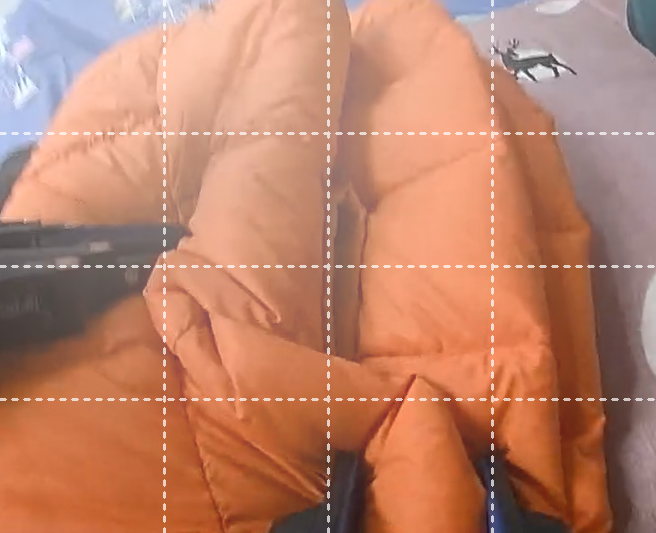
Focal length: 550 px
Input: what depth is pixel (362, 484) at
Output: 101 mm
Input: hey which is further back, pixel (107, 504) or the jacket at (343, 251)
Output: The jacket at (343, 251)
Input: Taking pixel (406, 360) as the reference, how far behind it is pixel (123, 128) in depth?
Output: 67 mm
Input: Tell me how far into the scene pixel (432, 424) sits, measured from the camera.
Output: 101 mm
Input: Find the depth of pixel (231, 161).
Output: 142 mm
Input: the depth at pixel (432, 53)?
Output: 163 mm
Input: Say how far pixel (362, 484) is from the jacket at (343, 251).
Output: 62 mm
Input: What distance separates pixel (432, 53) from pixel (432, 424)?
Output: 115 mm
